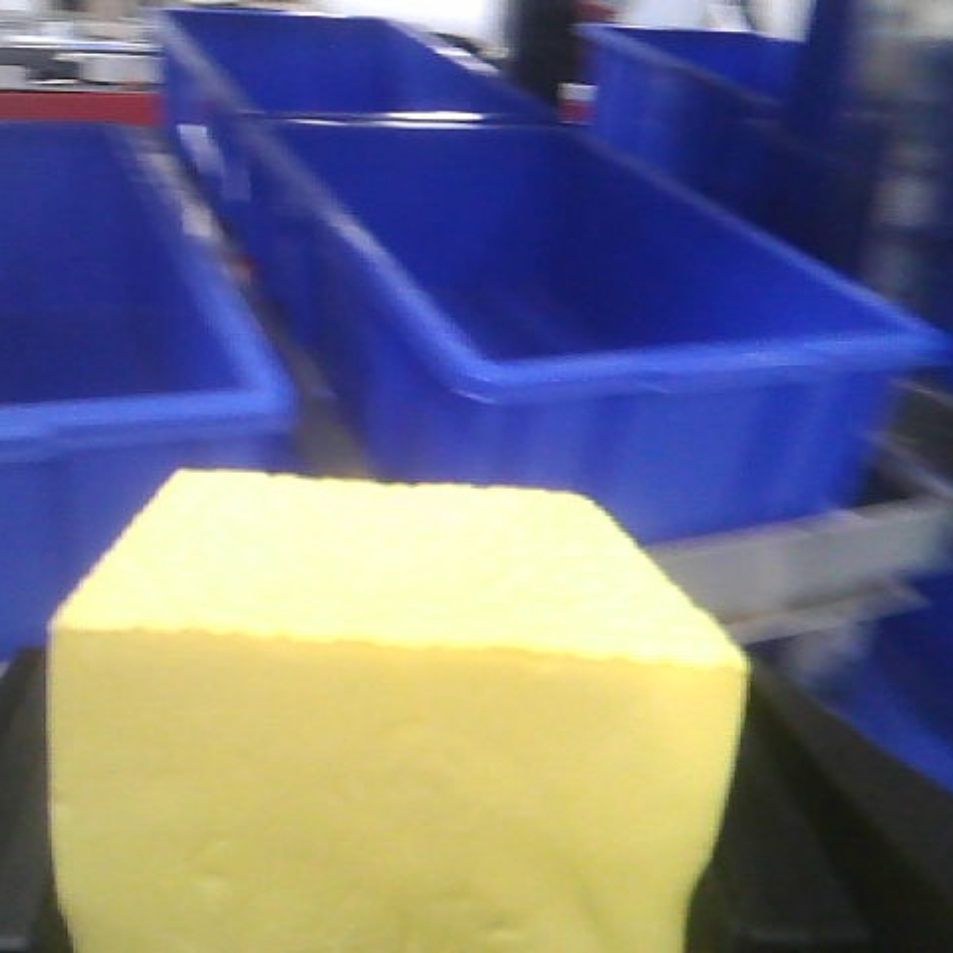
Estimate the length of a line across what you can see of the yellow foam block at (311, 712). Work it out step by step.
Physical size ≈ 5.6 cm
Opposite edges: (50, 712), (739, 712)
Size in the image = 739 − 50 = 689 px
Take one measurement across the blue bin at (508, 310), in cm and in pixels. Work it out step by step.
Physical size ≈ 47.1 cm
Opposite edges: (279, 254), (888, 405)
Size in the image = √((888 − 279)² + (405 − 254)²) = 627 px
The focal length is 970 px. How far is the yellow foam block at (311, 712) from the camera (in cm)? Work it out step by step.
Distance from the camera = focal length × physical size ÷ size in the image = 970 × 5.6 ÷ 689 = 7.9 cm
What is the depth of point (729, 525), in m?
0.658
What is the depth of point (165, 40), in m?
1.164
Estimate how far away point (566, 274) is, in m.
0.980
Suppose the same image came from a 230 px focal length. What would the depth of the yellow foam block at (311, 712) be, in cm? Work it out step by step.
Distance from the camera = focal length × physical size ÷ size in the image = 230 × 5.6 ÷ 689 = 1.9 cm
